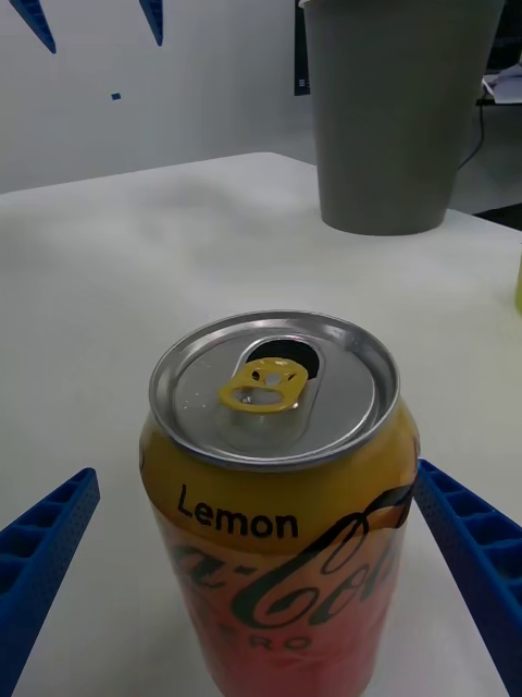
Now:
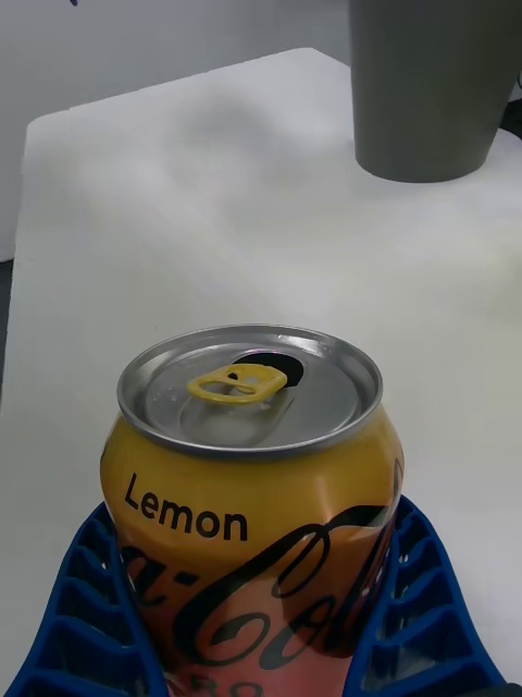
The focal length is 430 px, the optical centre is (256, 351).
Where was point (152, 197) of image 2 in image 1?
[118, 245]
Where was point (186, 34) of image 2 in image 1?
[157, 136]
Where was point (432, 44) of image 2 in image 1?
[392, 103]
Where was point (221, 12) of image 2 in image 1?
[190, 121]
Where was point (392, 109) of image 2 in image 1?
[357, 164]
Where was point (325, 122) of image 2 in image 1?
[289, 197]
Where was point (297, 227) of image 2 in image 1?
[268, 268]
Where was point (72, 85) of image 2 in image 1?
[43, 172]
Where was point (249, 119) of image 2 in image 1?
[216, 193]
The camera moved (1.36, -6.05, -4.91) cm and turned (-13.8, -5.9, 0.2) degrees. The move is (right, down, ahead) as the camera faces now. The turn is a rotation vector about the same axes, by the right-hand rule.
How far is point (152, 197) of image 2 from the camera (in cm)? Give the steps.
Match in image 1: (118, 245)
Lens distortion: small
Corrected for the turn = (118, 245) rotated by (13.8, 5.9, -0.2) degrees = (155, 131)
Disparity in y = 131 - 197 = -66 px
Pixels from centre = 131 - 351 = -220 px
Depth = (focal length * move down - pixels from centre * move ahead) / disparity = (430 * (-6.05) - (-220) * (-4.91)) / (-66) = (-2601.5 - 1080.2) / (-66) = -3681.7 / (-66) = 55.8 cm
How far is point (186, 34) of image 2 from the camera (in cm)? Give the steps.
Match in image 1: (157, 136)
Lens distortion: too large to triangulate
Estimated depth ~ 112.5 cm
